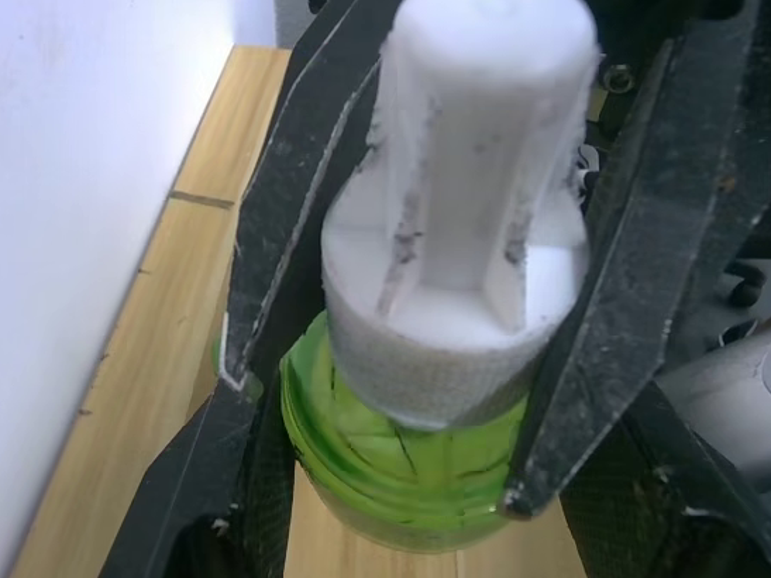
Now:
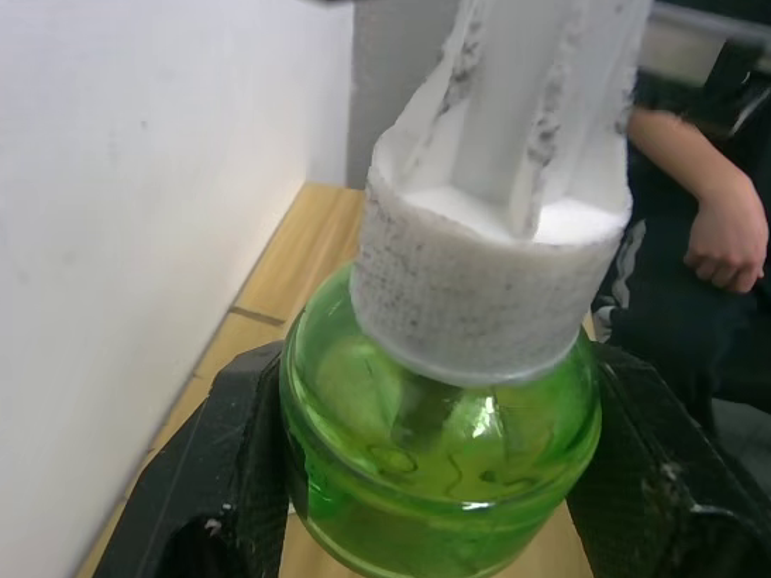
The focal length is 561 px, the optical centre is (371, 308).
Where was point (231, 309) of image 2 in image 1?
[171, 194]
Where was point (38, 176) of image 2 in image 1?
out of view
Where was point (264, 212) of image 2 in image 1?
[190, 82]
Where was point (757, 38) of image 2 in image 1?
moved
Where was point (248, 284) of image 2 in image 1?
[186, 165]
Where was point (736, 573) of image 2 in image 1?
on the gripper
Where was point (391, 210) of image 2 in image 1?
moved
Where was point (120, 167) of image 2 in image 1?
out of view
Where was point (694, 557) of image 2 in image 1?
on the gripper
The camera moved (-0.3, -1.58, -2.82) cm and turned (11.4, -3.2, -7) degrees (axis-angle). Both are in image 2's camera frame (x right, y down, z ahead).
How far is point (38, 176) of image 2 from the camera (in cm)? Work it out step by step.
Same point in image 1: out of view, so can't triangulate
Depth by eye ≈ 22.3 cm
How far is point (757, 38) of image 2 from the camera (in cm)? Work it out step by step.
Same point in image 1: it moved, so can't triangulate
Depth by eye ≈ 7.7 cm
